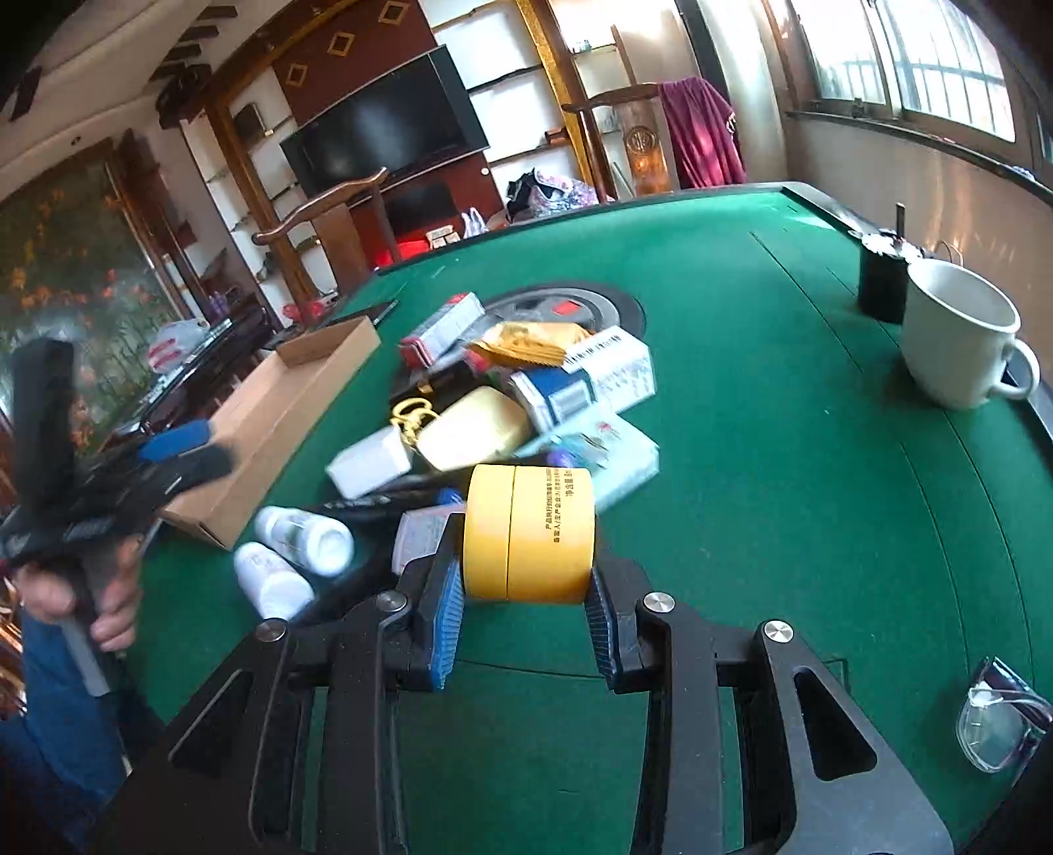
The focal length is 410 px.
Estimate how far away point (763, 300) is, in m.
0.274
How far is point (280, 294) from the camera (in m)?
2.676
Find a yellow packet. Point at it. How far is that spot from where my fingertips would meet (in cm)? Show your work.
Where the fingertips would meet: at (524, 542), depth ≈ 12.9 cm
Yellow packet: at (513, 342), depth ≈ 24.3 cm
Forward = object depth - fingertip depth = 24.3 - 12.9 = 11.4 cm
Right of the fingertips ≈ -0.6 cm
Down from the fingertips ≈ -8.9 cm
Total distance = √(forward² + right² + down²) = √(11.4² + (-0.6)² + (-8.9)²) = 14.5 cm
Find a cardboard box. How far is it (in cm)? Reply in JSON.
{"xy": [254, 425], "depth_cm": 41.7}
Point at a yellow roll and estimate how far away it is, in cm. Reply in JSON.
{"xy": [532, 517], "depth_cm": 9.7}
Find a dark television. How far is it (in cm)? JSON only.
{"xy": [411, 120], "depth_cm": 168.0}
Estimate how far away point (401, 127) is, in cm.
171.8
